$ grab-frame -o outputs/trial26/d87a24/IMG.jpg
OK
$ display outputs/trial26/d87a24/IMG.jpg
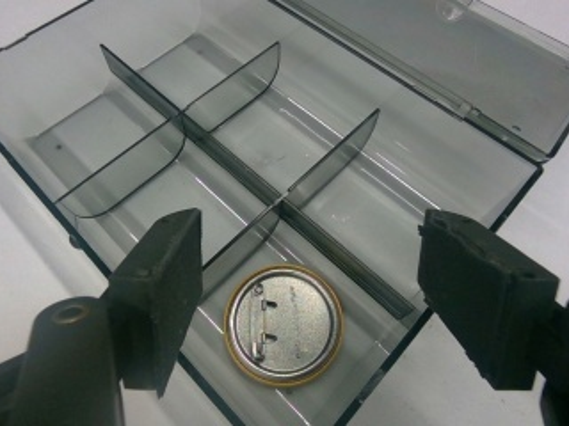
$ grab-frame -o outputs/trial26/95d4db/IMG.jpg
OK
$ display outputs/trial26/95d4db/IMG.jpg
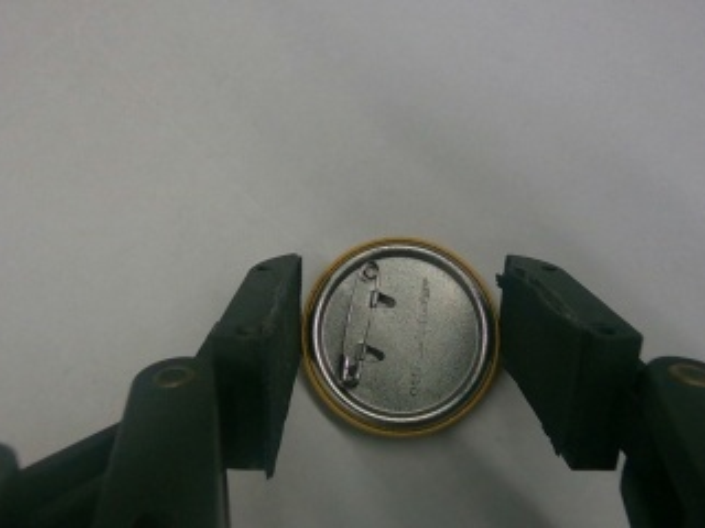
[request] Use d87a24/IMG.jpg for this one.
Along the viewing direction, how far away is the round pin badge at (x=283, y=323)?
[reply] about 0.141 m
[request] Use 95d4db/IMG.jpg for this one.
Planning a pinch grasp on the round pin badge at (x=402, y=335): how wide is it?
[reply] about 0.038 m
